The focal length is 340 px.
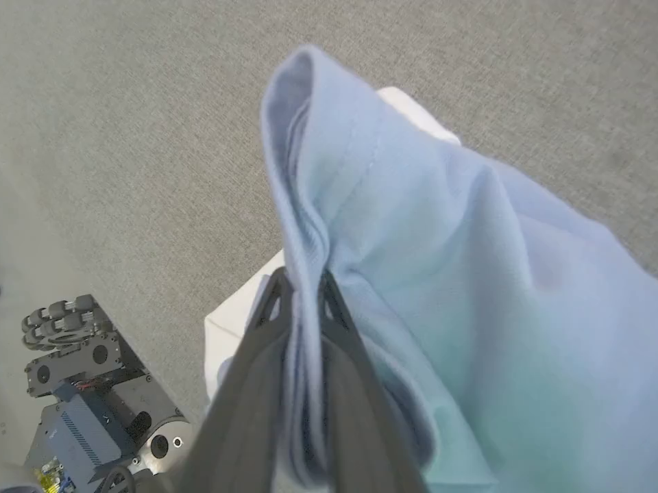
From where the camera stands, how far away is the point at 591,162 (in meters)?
0.14

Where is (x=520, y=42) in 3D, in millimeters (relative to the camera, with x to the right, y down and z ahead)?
(83, -89, 154)

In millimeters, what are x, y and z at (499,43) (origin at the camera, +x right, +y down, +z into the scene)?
(74, -89, 155)

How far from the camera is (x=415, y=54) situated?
0.16 meters

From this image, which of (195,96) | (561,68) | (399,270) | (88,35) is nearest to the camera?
(399,270)

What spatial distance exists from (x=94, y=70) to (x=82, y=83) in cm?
1.3

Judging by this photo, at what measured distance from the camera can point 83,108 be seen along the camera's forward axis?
0.21m

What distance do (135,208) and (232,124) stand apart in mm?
77

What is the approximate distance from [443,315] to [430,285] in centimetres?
1.2

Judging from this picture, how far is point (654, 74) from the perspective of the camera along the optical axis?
0.469ft

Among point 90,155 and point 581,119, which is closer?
point 581,119

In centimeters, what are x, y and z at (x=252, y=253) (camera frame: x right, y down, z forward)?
(-3.8, 0.4, 16.9)

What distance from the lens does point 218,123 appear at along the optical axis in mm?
180

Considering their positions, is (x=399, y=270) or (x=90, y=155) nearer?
(x=399, y=270)

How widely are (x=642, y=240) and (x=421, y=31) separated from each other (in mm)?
125

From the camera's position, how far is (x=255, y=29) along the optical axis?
182 millimetres

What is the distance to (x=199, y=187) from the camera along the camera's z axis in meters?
0.18

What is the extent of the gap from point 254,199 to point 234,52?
0.09 metres

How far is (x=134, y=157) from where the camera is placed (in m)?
0.19

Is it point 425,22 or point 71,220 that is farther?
point 71,220

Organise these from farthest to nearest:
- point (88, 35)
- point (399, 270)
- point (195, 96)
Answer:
point (88, 35) → point (195, 96) → point (399, 270)

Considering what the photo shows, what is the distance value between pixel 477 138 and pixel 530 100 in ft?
0.08

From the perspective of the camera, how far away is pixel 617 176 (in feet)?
0.46
